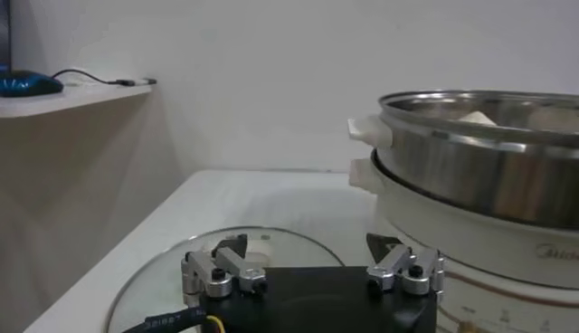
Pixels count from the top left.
From the viewpoint of this photo, the surface at <270, 135> is 28 inches away.
From the viewpoint of this photo, the surface at <204, 90> is 27 inches away.
From the viewpoint of this photo, the surface at <160, 67> is 27 inches away.
From the viewpoint of this photo, the surface at <324, 209> is 22 inches away.
From the viewpoint of this photo, the surface at <147, 164> is 30 inches away.
From the viewpoint of this photo, the surface at <321, 52> is 25 inches away.
The distance between the lens and the surface at <67, 211> is 33 inches.
